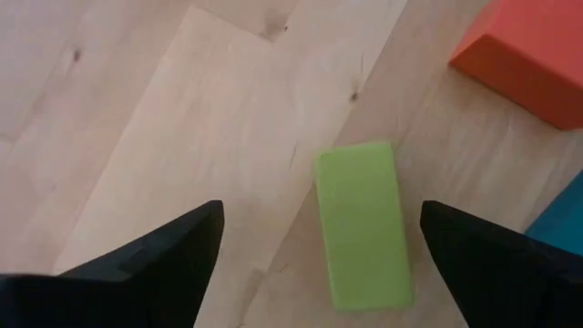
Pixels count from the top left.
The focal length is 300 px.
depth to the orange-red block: 10.8 centimeters
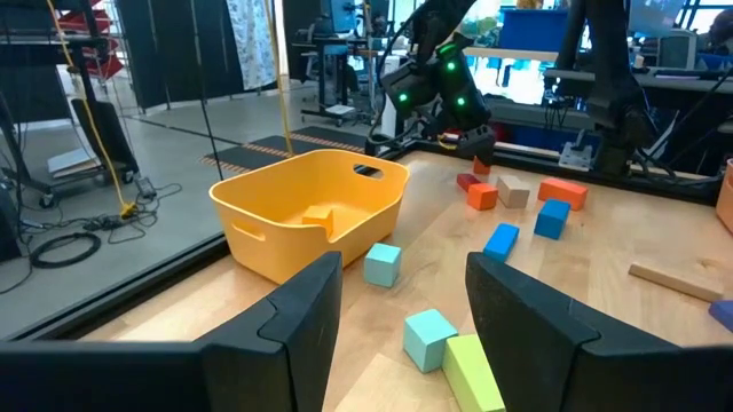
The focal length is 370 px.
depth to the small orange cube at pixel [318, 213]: 48.8 centimeters
